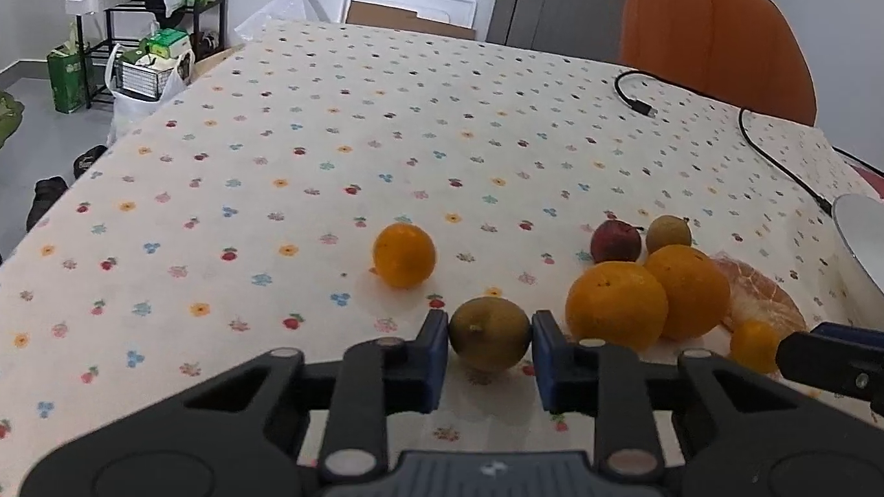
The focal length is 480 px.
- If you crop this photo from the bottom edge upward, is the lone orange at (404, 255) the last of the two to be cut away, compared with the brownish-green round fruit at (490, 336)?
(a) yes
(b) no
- (a)
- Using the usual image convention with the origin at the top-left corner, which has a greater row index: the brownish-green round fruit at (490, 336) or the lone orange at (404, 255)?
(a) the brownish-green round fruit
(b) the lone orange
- (a)
